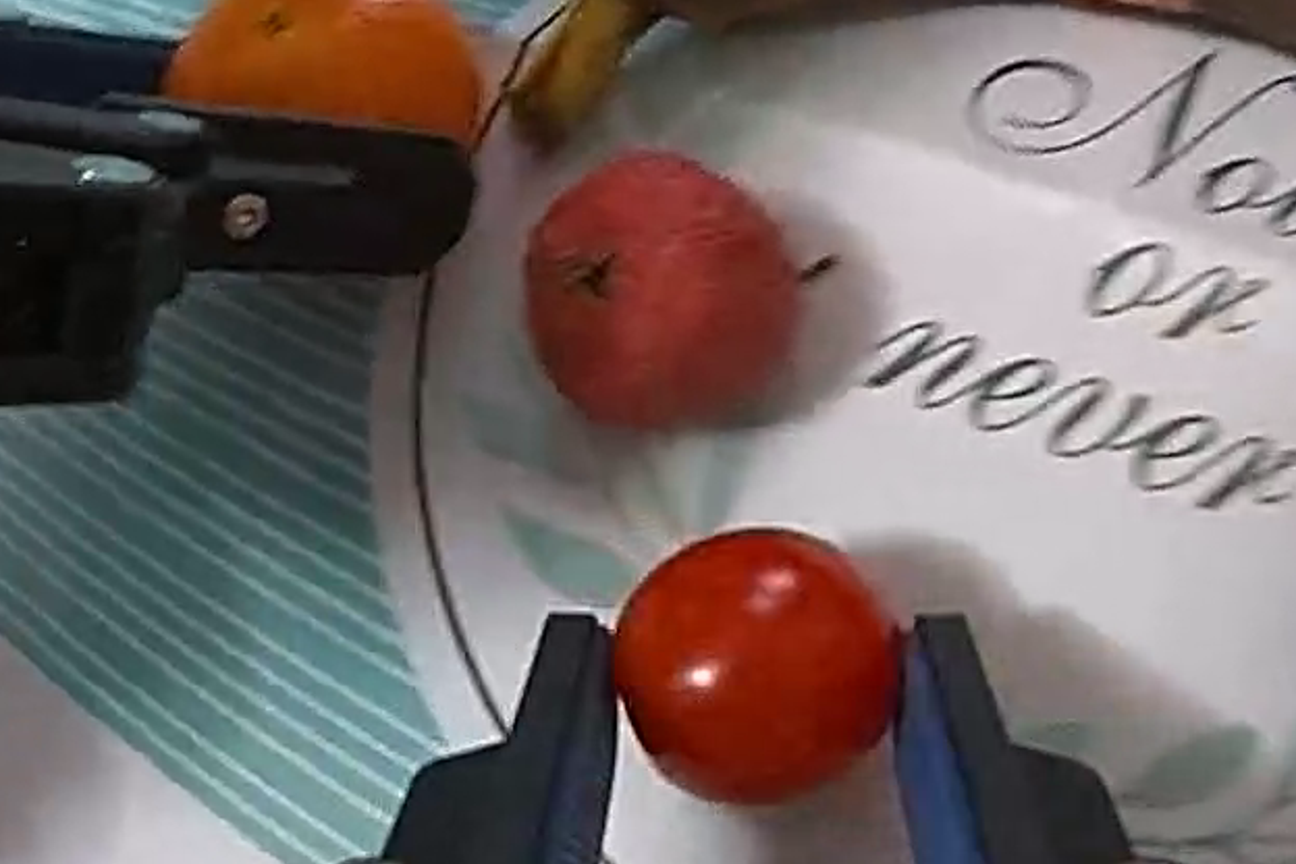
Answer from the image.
Tell me if the tomato at (752, 657) would slide into a 10mm opening without touching the sides.
(1) Yes
(2) No

(2)

Which is farther away in this picture, the white plate at (1191, 366) or the tomato at (752, 657)?
(1) the tomato
(2) the white plate

(2)

For the log: distance between the tomato at (752, 657) and the white plate at (1191, 366)?
(1) 34mm
(2) 17mm
(3) 68mm

(3)

